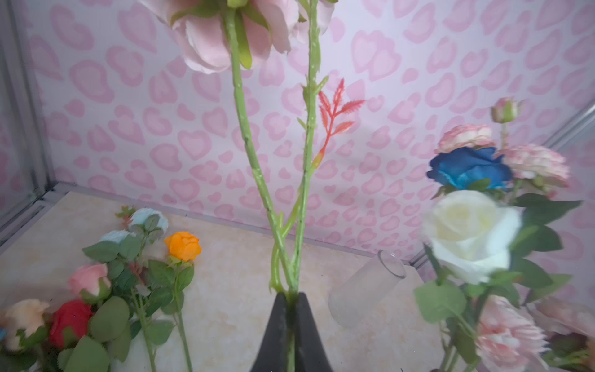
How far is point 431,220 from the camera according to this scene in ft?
0.476

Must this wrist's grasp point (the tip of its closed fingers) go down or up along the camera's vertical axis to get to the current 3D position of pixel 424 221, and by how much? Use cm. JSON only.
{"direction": "up", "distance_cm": 2.7}

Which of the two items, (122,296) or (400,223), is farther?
(400,223)

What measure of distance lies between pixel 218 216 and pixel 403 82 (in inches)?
22.66

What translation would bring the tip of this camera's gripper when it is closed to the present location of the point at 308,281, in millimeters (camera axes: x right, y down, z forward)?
(51, 192, 472)

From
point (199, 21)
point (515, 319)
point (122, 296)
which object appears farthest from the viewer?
point (122, 296)

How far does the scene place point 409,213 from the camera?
0.707 metres

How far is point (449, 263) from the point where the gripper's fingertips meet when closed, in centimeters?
11.0

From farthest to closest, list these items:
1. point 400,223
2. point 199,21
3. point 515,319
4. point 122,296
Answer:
1. point 400,223
2. point 122,296
3. point 515,319
4. point 199,21

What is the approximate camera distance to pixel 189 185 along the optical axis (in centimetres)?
54.7

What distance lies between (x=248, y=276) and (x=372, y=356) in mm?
342

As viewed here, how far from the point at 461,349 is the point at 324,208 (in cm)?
46.9

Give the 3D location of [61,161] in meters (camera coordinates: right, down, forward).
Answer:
(-0.519, -0.052, 0.472)

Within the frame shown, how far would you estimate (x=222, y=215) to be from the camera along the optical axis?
2.020 ft

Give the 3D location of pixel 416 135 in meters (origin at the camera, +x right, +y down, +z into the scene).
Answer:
(0.336, -0.123, 0.548)

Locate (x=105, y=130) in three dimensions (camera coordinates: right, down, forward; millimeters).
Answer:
(-394, -112, 446)

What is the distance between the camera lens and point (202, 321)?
1.303 feet

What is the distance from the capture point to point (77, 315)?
0.300 meters

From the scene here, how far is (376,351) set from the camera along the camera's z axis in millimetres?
500

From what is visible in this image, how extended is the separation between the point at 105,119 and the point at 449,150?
25.21 inches

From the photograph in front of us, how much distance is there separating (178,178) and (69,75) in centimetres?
25.8

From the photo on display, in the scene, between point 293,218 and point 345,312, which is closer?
point 293,218

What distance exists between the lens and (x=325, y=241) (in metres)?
0.736

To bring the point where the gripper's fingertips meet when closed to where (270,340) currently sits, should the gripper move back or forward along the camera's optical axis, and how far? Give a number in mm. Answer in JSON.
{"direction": "back", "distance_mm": 27}

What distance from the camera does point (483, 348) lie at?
0.695 ft

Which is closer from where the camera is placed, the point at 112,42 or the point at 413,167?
the point at 112,42

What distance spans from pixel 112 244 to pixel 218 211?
0.847 feet
